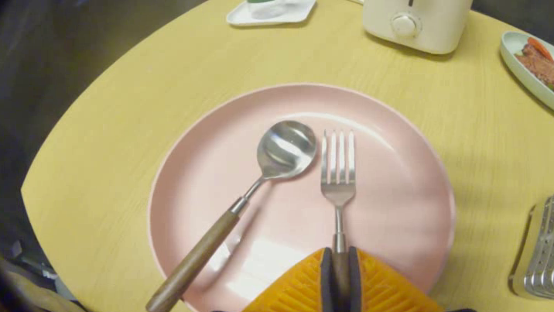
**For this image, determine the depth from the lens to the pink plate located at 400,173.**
17.2 cm from the camera.

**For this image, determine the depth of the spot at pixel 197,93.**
28.5 cm from the camera.

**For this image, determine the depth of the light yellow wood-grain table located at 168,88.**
30.6 cm from the camera.

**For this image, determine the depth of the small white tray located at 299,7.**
36.2 cm from the camera.

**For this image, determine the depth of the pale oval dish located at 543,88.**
15.6 cm from the camera.

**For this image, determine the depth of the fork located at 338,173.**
18.1 cm from the camera.

